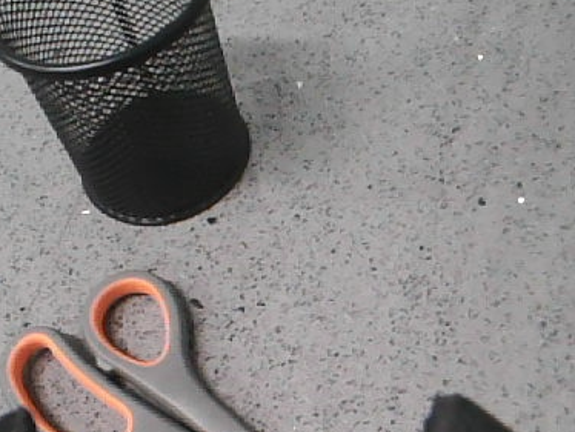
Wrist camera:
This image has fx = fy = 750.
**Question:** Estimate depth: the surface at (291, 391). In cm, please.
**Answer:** It's roughly 27.2 cm from the lens.

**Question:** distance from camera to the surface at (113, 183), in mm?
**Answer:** Its depth is about 311 mm.

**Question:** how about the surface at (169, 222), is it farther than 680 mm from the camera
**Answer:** No

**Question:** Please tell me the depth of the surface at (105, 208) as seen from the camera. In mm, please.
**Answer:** The camera is 332 mm from the surface at (105, 208).

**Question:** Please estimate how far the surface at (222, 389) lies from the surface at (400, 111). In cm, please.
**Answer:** 15.2 cm

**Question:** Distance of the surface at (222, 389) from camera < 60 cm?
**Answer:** Yes

